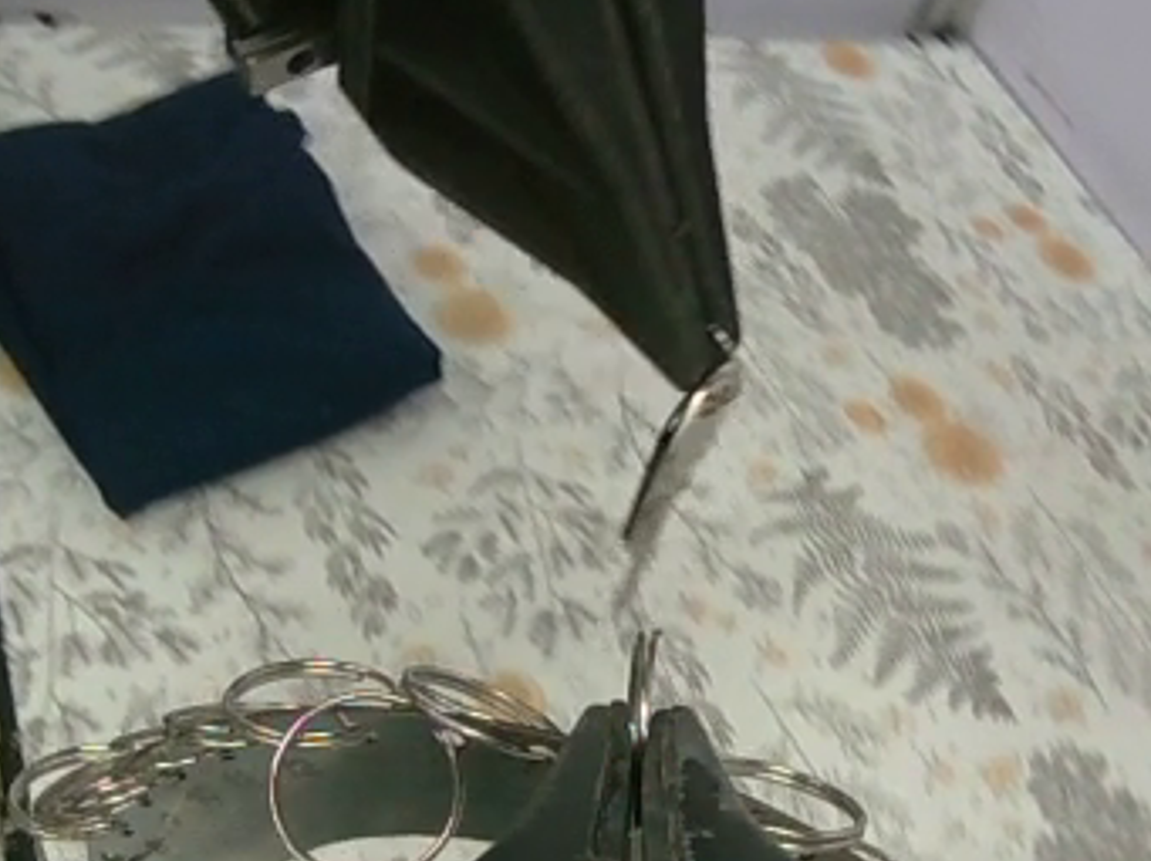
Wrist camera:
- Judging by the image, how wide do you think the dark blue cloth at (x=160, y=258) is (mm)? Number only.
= 160
